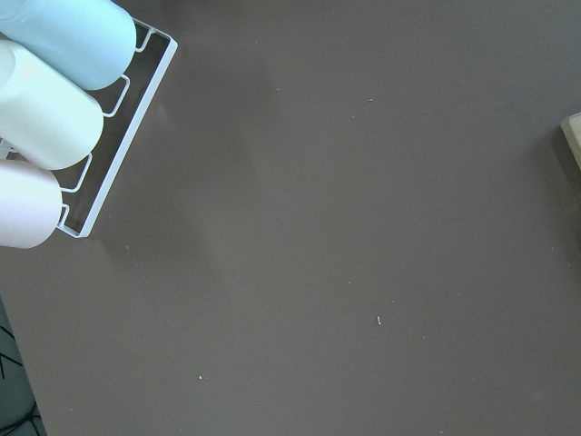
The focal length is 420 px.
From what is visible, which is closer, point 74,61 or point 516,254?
point 74,61

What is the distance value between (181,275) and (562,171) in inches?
14.58

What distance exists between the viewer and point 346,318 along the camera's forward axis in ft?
1.321

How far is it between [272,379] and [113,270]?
0.200 meters

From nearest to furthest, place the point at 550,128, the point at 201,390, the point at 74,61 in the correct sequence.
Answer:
the point at 74,61, the point at 550,128, the point at 201,390

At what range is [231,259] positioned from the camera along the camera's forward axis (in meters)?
0.422

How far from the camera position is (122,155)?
44.1 cm

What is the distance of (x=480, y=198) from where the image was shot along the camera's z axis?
15.06 inches

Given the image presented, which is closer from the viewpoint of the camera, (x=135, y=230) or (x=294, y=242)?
(x=294, y=242)

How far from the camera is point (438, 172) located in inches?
15.32

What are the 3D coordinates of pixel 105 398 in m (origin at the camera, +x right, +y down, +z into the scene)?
(-0.196, 0.188, 0.445)

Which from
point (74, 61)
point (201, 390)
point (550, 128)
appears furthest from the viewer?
point (201, 390)

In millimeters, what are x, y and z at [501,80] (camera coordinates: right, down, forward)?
(190, -126, 380)

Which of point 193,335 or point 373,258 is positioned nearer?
point 373,258

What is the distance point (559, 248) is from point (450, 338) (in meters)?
0.124

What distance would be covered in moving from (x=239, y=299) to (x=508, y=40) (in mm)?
348

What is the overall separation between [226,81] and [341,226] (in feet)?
0.608

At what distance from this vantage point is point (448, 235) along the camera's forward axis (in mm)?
387

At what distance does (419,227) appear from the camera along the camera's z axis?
1.285 ft

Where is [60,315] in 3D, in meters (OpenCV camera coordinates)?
(-0.249, 0.103, 0.455)

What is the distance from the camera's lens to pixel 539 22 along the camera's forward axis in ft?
1.230

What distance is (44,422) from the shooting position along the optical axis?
45.7 centimetres

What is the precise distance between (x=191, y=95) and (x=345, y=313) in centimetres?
26.6
